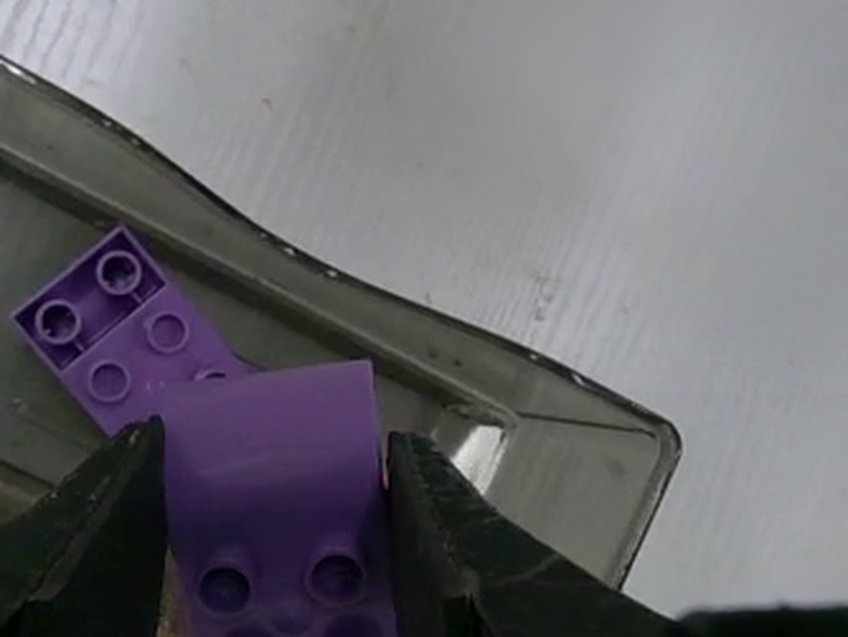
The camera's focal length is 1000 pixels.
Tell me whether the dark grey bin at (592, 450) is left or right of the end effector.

right

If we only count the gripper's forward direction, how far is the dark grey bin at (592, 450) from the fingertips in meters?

around 0.059 meters

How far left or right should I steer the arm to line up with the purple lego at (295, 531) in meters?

right 0.003 meters

